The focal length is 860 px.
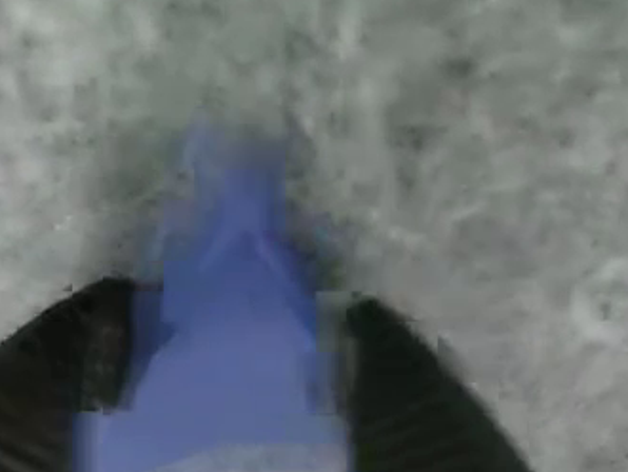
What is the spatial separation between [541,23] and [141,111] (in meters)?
0.048

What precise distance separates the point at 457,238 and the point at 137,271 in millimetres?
44

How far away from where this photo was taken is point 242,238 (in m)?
0.116

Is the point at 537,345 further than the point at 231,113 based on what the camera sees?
Yes

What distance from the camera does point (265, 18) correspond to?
9.9 cm

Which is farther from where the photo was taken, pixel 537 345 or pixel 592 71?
pixel 537 345

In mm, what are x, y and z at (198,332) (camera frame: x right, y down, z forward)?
(-16, 13, 119)

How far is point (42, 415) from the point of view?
98 mm

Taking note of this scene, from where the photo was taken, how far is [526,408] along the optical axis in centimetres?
13.9

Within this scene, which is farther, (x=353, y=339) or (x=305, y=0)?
(x=353, y=339)

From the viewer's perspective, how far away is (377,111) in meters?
0.107

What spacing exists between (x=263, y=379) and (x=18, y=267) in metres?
0.038

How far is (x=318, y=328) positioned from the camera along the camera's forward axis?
0.121 metres

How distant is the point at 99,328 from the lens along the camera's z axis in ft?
0.362

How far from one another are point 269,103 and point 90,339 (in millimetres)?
38

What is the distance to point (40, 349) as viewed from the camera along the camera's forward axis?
105mm

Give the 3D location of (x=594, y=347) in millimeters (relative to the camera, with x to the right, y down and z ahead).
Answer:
(40, 16, 132)

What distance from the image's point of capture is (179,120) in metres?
0.107

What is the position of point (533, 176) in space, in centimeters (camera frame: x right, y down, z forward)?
(2.8, -0.8, 11.4)

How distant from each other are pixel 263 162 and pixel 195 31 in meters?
0.020
